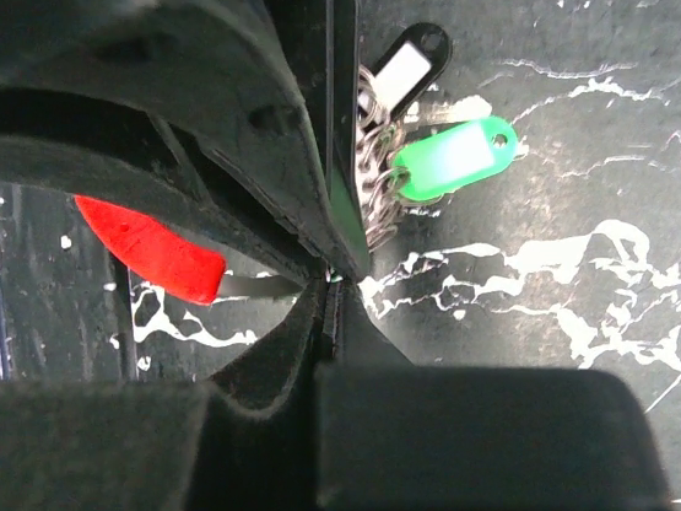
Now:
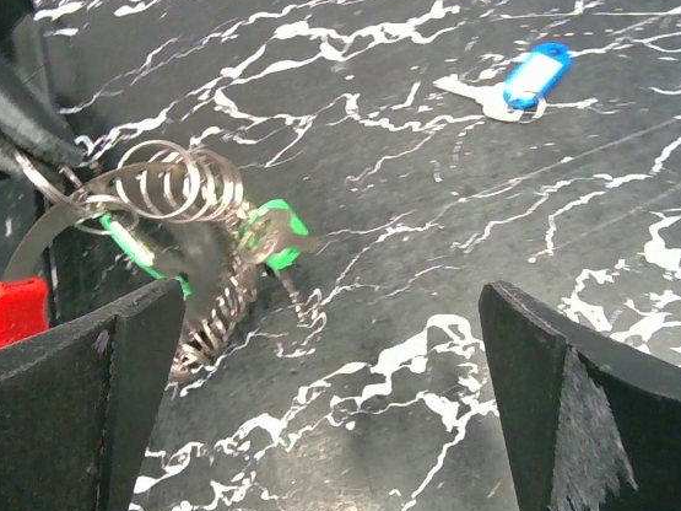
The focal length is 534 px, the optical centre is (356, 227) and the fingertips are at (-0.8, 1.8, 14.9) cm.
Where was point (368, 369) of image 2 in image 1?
[502, 258]
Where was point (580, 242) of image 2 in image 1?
out of view
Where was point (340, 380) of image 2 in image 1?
[463, 261]
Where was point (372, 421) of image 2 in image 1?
[487, 318]
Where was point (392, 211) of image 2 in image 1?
[603, 57]
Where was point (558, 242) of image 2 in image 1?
out of view
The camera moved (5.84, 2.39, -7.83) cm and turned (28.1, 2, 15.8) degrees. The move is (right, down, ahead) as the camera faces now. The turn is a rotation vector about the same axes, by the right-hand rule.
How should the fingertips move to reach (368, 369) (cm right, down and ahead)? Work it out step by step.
Same point in image 1: (502, 258)
Lens distortion: small
Corrected for the turn = (502, 258) rotated by (-28.1, -2, -15.8) degrees = (544, 499)
Shift in x = 544 - 368 = 176 px
Pixels from centre = 544 - 356 = 188 px
Depth = (focal length * move right - pixels from centre * move ahead) / shift = (534 * 5.84 - 188 * (-7.83)) / 176 = (3118.56 - (-1472.04)) / 176 = 4590.6 / 176 = 26.1 cm
Right of the camera = (x - centre x) * depth / focal length = (368 - 356) * 26.1 / 534 = 0.6 cm
Down from the camera = (y - centre y) * depth / focal length = (369 - 227) * 26.1 / 534 = 6.9 cm
Offset = (right, down, depth) - fingertips = (0.6, 6.9, 26.1) - (-0.8, 1.8, 14.9) = (1.4, 5.1, 11.2) cm
Would closing now pinch that exact spot? no
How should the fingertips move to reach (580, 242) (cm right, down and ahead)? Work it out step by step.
Same point in image 1: out of view, so can't triangulate
Estimated depth ~ 26.4 cm
Right of the camera = (x - centre x) * depth / focal length = (580 - 356) * 26.4 / 534 = 11.1 cm
Down from the camera = (y - centre y) * depth / focal length = (242 - 227) * 26.4 / 534 = 0.7 cm
Offset = (right, down, depth) - fingertips = (11.1, 0.7, 26.4) - (-0.8, 1.8, 14.9) = (11.9, -1.1, 11.5) cm
Would closing now pinch that exact spot? no
